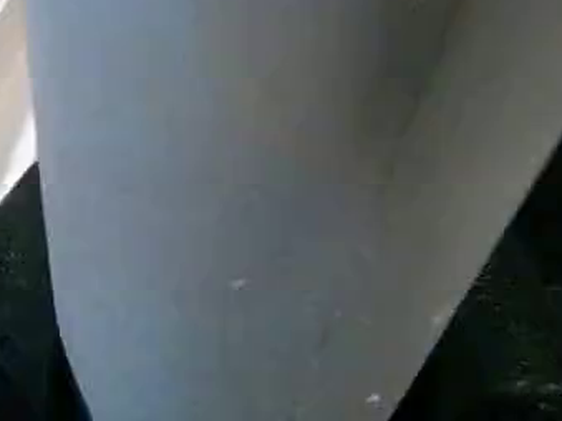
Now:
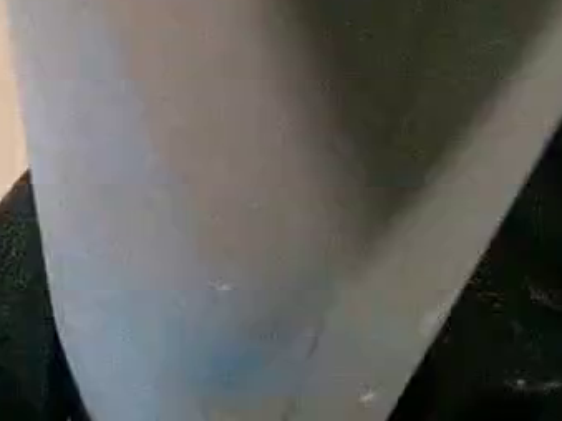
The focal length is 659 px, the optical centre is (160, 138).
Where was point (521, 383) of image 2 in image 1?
on the gripper
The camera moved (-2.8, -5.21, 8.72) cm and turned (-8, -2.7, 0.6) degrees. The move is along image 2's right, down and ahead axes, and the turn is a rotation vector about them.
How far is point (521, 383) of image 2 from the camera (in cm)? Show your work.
Same point in image 1: it moves with the camera, so can't triangulate
Estimated depth: about 6.3 cm
